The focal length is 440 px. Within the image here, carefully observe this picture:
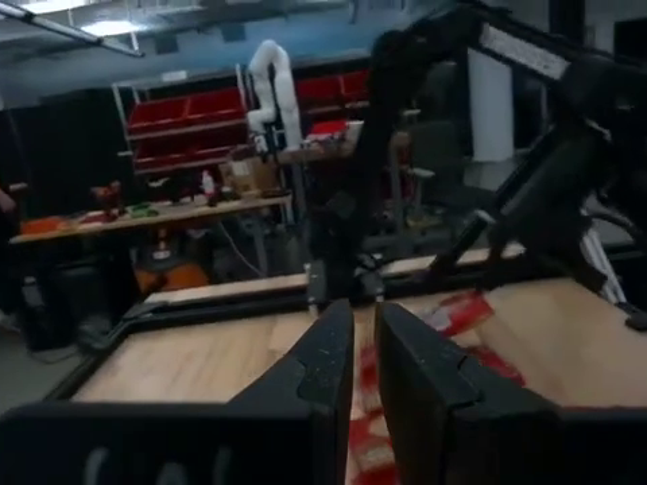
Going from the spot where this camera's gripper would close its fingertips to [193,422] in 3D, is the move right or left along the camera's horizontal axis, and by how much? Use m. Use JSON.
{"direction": "left", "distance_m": 0.022}

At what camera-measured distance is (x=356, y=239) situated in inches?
27.05

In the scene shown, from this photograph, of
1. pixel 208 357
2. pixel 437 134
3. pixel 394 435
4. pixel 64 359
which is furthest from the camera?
pixel 437 134

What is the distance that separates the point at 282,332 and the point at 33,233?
2.99 metres

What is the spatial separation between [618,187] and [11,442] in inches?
20.10

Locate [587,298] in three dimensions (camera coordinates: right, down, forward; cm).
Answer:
(37.1, 7.9, 60.3)

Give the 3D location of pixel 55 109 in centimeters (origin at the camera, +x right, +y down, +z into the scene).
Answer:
(-258.4, -128.3, 423.4)

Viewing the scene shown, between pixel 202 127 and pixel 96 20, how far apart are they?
1515 mm

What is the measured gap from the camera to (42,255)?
2999 millimetres

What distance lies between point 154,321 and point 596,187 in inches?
26.22

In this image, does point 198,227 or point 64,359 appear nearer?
point 64,359

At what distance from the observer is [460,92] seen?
4.49 m

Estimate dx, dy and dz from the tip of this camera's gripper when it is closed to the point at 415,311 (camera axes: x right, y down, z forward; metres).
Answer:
(0.125, 0.082, 0.533)

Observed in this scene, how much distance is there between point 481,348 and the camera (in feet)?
1.67

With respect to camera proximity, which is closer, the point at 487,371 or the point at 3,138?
the point at 487,371

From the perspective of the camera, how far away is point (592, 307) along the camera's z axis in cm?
57.6

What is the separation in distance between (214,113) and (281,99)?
1.67 m

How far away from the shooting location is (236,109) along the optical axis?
4038 millimetres

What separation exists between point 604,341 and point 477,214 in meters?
0.24

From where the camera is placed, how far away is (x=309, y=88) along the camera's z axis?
3511mm

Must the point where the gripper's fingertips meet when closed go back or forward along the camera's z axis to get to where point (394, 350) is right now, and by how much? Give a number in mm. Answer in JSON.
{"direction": "back", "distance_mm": 25}

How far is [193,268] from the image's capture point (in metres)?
2.90

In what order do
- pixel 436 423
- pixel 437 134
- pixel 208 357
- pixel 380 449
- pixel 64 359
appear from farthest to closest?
pixel 437 134, pixel 64 359, pixel 208 357, pixel 380 449, pixel 436 423

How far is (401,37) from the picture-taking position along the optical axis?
51.5 cm

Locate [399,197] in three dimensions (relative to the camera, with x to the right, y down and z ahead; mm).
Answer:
(517, -305, 2956)

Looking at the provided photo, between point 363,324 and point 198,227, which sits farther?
point 198,227

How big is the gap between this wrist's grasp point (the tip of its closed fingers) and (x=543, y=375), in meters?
0.42
